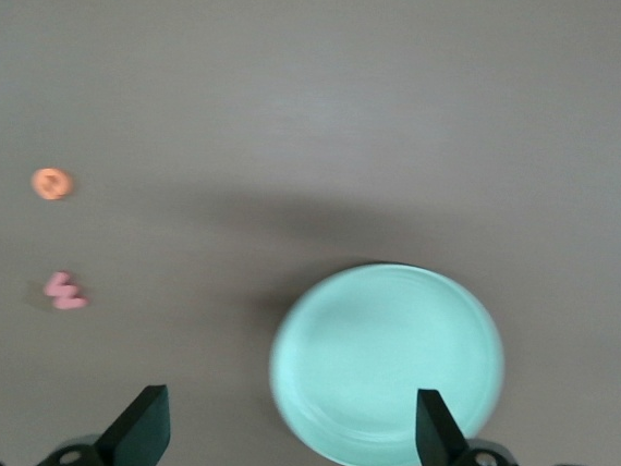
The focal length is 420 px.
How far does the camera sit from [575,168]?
1.161ft

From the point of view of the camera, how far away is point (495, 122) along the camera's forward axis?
35.1 cm

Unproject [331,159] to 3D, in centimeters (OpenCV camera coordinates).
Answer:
(1.8, -6.2, 36.1)

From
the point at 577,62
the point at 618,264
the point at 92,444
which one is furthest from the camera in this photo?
the point at 618,264

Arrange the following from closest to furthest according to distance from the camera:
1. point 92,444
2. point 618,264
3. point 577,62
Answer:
point 92,444 → point 577,62 → point 618,264

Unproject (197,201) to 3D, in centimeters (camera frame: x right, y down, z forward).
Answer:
(-9.8, -2.7, 37.1)

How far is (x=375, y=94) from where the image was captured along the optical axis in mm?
351

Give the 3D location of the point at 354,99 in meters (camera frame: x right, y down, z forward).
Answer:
(0.037, -0.111, 0.352)

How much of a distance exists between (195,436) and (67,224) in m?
0.231

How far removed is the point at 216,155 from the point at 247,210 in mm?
54

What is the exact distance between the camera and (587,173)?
1.162 feet

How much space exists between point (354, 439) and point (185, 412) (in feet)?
0.536

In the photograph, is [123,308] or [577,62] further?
[123,308]

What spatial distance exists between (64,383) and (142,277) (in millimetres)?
134

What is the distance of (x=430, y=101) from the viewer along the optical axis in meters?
0.350

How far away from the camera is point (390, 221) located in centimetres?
36.7

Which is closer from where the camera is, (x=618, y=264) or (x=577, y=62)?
(x=577, y=62)

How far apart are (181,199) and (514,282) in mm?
305

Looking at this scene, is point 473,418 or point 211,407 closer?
point 473,418

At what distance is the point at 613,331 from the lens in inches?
14.78

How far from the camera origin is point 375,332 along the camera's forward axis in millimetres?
377

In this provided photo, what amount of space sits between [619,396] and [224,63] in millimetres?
471

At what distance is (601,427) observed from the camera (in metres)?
0.391
